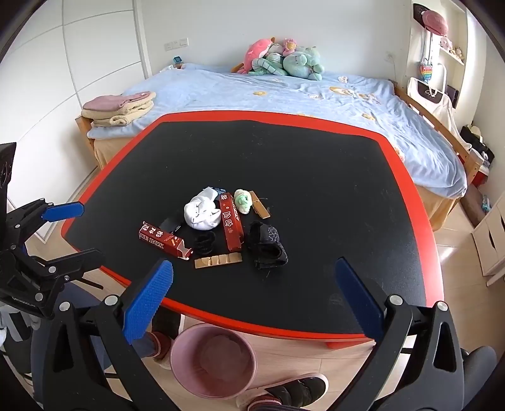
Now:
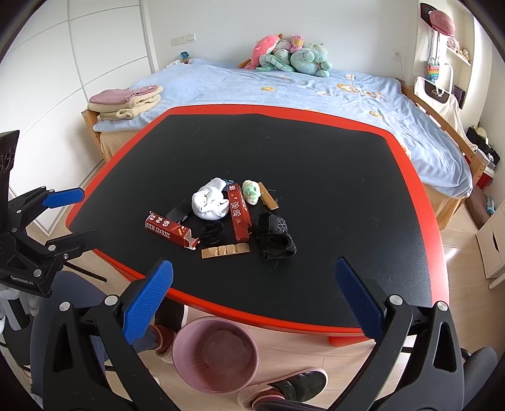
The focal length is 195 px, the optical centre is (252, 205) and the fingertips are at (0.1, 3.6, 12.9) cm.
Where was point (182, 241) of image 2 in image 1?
[176, 252]
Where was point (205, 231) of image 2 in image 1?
[198, 241]
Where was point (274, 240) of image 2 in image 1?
[266, 249]
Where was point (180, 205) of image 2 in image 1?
[172, 215]
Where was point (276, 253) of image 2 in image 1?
[268, 262]
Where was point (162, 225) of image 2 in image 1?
[156, 236]
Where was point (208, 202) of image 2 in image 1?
[200, 212]
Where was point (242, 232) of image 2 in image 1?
[234, 242]
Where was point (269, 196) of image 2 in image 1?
[260, 205]
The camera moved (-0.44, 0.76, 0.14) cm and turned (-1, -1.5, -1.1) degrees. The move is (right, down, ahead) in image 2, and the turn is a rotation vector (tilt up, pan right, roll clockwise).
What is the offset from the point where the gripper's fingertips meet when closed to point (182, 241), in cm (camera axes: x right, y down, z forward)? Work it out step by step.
In image 1: (176, 252)
Lens distortion: small
Without the rotation = (176, 252) rotated by (1, 1.5, 1.1) degrees = (181, 247)
Disparity in y = 247 - 241 = 6 px, too small to triangulate
Estimated depth ≈ 23.6 cm
Right of the camera ≈ -8.9 cm
Down from the camera ≈ 4.7 cm
From the fingertips = (right, down, depth) - fingertips = (-8.9, 4.7, 23.6) - (0.1, 3.6, 12.9) = (-9.0, 1.1, 10.7) cm
Between the fingers? no
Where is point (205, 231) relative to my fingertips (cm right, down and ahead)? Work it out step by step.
In image 1: (198, 241)
Lens distortion: small
Without the rotation = (198, 241) rotated by (1, 1.5, 1.1) degrees = (203, 236)
Disparity in y = 236 - 231 = 5 px, too small to triangulate
Estimated depth ≈ 24.2 cm
Right of the camera ≈ -6.0 cm
Down from the camera ≈ 3.4 cm
From the fingertips = (right, down, depth) - fingertips = (-6.0, 3.4, 24.2) - (0.1, 3.6, 12.9) = (-6.1, -0.2, 11.3) cm
Between the fingers? no
